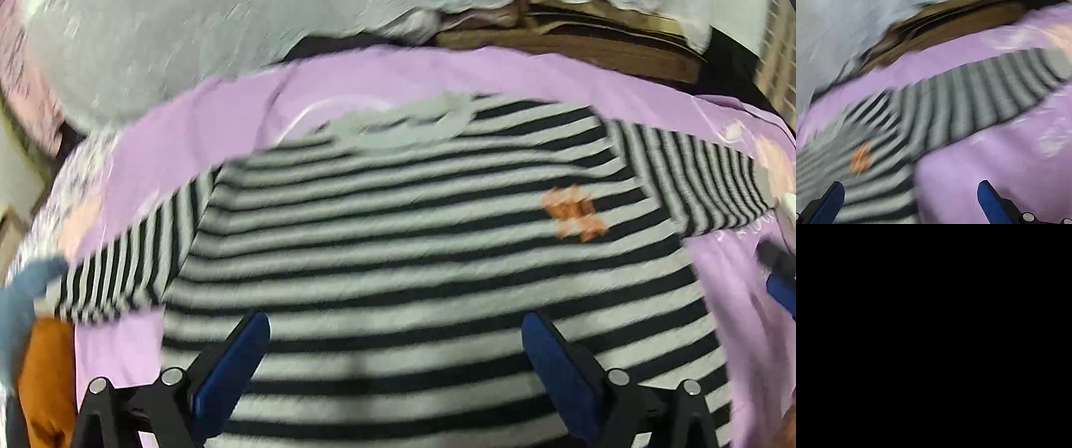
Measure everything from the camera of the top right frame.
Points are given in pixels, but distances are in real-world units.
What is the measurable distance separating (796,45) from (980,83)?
0.69m

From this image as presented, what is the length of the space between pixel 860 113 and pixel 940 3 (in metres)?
0.45

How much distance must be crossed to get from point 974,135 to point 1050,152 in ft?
0.28

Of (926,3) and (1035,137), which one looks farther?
(926,3)

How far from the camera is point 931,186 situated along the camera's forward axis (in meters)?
0.15

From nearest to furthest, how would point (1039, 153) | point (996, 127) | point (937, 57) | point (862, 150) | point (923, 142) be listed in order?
point (1039, 153) → point (996, 127) → point (923, 142) → point (862, 150) → point (937, 57)

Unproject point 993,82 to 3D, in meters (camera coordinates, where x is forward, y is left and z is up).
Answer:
(0.225, -0.086, 0.045)

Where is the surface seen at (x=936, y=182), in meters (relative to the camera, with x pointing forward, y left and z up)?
(0.156, -0.004, -0.070)

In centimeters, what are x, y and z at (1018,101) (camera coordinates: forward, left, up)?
(18.7, -10.6, 1.6)

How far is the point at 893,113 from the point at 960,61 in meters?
0.14

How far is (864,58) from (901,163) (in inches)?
20.39

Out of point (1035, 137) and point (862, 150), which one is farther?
point (862, 150)

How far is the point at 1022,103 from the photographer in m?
0.18

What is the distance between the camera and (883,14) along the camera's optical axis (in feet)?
1.52

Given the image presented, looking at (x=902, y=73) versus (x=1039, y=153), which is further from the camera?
(x=902, y=73)

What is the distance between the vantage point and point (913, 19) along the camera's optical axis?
0.50 m

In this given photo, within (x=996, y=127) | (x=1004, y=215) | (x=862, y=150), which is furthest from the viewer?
(x=862, y=150)

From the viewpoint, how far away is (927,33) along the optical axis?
531 mm

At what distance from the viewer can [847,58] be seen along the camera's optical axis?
54.6 cm

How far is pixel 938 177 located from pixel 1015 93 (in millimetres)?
144

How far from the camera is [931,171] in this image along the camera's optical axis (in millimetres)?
166

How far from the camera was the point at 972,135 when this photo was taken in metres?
0.18

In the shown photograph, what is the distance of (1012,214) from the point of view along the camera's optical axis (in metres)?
0.07
